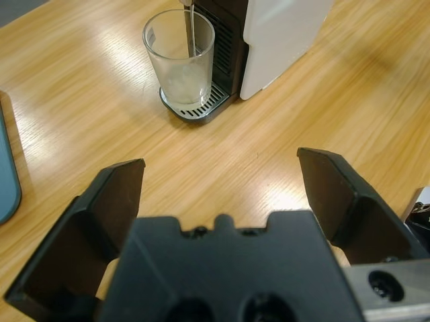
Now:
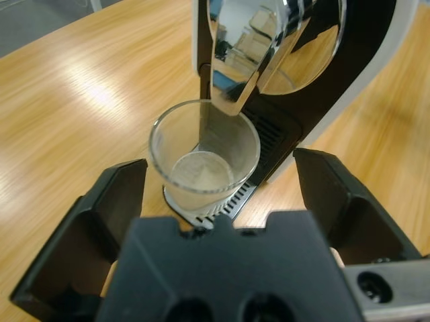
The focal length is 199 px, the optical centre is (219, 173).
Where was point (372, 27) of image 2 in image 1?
out of view
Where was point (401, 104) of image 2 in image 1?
[386, 52]
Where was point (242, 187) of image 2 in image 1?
[218, 95]
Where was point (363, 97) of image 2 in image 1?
[349, 43]
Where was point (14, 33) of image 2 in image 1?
out of view
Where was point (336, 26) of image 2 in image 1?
out of view
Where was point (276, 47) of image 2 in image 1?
out of view
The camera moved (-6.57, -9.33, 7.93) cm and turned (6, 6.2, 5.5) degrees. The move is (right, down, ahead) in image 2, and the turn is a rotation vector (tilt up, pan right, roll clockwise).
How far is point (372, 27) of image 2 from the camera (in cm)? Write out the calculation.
In image 1: out of view, so can't triangulate
Depth by eye ≈ 7.1 cm
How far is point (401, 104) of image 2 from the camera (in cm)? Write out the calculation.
In image 1: (386, 52)
Lens distortion: too large to triangulate
Depth by eye ≈ 34.2 cm
